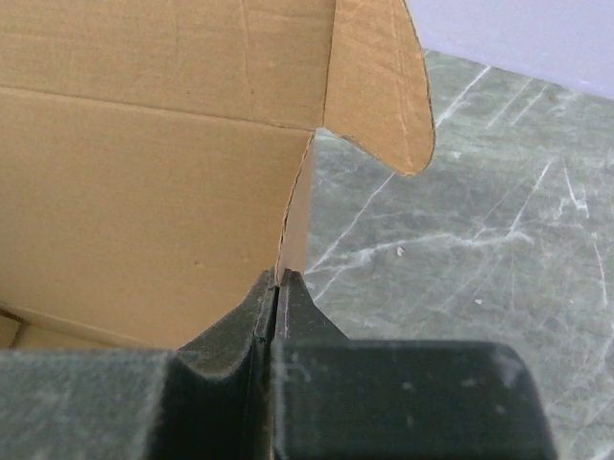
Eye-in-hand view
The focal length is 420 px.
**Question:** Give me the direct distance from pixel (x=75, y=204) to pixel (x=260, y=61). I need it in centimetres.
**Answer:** 12.7 cm

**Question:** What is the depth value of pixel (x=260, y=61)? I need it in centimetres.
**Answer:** 14.3 cm

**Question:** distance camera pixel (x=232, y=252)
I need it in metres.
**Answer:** 0.203 m

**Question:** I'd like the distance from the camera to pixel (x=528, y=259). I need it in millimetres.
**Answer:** 366 mm

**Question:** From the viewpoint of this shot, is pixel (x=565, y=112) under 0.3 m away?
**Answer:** no

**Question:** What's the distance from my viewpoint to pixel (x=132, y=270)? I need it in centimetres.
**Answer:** 23.1 cm

